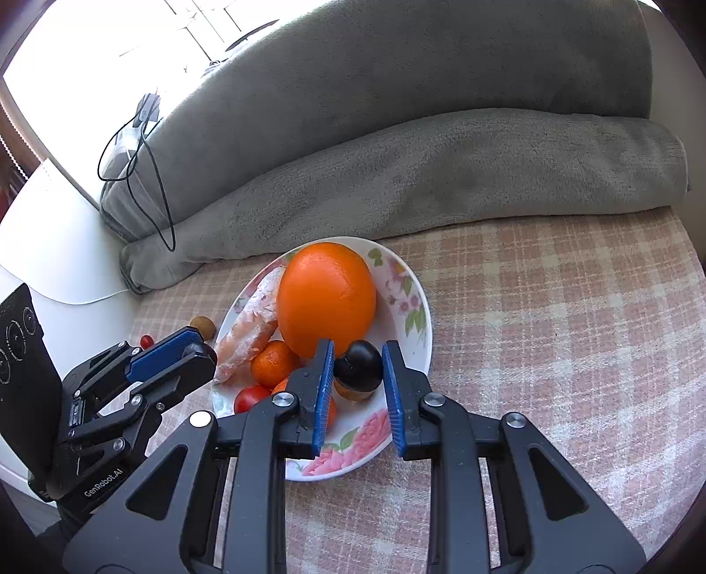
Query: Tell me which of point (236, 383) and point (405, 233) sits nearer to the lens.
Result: point (236, 383)
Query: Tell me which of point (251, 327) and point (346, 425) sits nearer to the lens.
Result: point (346, 425)
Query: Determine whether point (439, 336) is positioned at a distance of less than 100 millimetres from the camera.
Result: no
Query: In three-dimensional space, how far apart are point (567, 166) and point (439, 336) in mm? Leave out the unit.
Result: 157
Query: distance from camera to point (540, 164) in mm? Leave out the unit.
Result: 148
